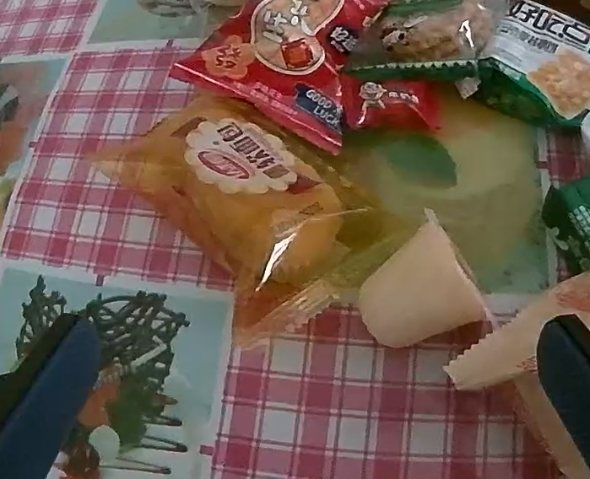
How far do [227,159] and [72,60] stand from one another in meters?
0.149

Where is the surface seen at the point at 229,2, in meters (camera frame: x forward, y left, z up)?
(0.225, 0.032, 0.111)

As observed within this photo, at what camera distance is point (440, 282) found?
0.148 metres

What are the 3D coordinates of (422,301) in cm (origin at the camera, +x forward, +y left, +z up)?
(15.3, -3.8, -1.9)

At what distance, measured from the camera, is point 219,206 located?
0.161 m

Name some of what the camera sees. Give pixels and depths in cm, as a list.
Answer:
- jelly cup [423,288]: 15.2 cm
- yellow cake bag [234,199]: 15.9 cm
- orange stick packet [504,342]: 14.4 cm
- red packet [270,51]: 18.7 cm

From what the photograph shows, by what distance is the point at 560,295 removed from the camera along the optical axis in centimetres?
15.2

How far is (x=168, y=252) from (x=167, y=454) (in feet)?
0.259

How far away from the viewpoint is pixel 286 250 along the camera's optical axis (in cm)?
16.1

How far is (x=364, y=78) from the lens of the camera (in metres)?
0.203

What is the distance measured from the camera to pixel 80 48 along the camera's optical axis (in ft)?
0.838

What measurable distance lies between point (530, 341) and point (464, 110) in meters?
0.108

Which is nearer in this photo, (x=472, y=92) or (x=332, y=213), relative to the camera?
(x=332, y=213)

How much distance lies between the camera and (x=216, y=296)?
194 mm

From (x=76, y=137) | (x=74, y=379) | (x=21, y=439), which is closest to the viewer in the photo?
(x=21, y=439)

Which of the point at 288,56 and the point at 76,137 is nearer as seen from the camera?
the point at 288,56

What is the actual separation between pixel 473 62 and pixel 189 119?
110mm

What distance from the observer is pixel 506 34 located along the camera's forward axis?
18.9 centimetres
